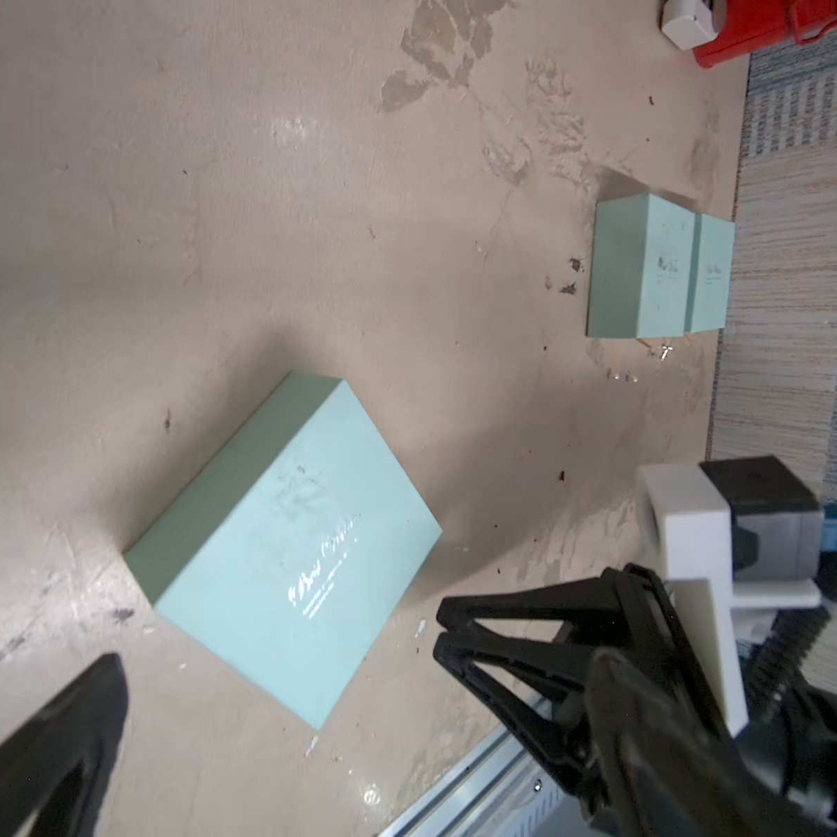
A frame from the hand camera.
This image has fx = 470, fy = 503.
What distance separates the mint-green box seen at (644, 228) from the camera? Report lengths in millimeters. The mint-green box seen at (644, 228) sits about 307 mm away.
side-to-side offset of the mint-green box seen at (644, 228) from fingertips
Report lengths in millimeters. Around 187 mm to the right.
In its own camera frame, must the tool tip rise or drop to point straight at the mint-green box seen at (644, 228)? Up, in the image.
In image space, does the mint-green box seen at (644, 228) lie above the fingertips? Yes.
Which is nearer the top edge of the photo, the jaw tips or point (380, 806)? The jaw tips are nearer the top of the photo than point (380, 806).
